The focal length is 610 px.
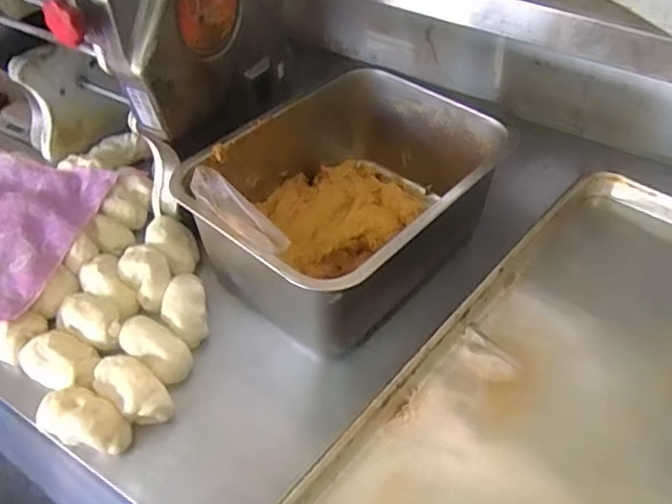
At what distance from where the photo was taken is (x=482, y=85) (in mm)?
1036

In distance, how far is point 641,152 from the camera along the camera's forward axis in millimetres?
950

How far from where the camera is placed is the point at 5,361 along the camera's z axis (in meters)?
0.69

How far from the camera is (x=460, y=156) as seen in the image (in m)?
0.81

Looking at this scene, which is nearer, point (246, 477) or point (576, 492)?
point (576, 492)

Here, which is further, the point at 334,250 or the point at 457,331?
the point at 334,250

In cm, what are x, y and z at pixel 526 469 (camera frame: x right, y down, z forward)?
(15.8, 18.1, 50.8)

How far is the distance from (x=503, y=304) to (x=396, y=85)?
0.34m

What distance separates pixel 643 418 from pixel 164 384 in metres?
0.46

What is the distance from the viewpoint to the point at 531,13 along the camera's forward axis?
636mm

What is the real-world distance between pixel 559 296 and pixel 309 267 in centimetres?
28.6

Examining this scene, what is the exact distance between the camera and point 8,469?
55.37 inches

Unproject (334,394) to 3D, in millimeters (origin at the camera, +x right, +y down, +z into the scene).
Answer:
(-1, 165, 705)

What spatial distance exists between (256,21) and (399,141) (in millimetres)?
246

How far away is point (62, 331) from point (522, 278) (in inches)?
19.90

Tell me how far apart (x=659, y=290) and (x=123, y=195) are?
65.5 cm

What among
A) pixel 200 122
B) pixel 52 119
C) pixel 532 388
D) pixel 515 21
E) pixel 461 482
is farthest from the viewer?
pixel 52 119

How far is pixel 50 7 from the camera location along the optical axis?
0.57 metres

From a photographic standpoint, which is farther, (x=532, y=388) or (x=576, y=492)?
(x=532, y=388)

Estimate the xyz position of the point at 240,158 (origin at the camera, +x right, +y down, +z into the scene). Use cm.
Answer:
(-11.3, -11.1, 72.3)

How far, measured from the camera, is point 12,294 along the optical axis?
70.6 cm

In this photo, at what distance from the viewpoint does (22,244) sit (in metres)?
0.75

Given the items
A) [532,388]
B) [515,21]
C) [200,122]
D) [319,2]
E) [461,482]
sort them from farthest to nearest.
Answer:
1. [319,2]
2. [200,122]
3. [515,21]
4. [532,388]
5. [461,482]
